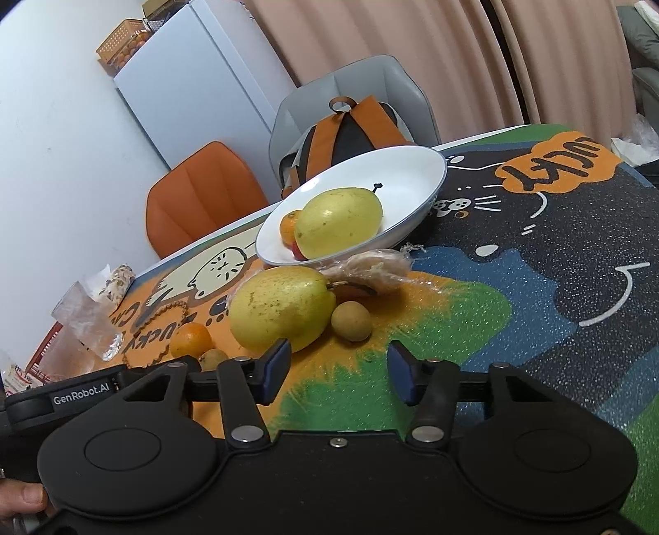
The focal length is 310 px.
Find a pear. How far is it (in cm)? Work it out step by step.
Position in the image: (340, 218)
Endpoints: (295, 236), (380, 202)
Size in the image = sqrt((380 - 295)**2 + (236 - 202)**2) = 92 px
Actual size ~ 7.5 cm
Distance = focal length * actual size / size in the image = 310 * 7.5 / 92 = 25.3 cm
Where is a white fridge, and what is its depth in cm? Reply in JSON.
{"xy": [209, 78], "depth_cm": 87.4}
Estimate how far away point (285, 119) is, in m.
0.798
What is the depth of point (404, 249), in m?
0.254
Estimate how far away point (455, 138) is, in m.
1.316
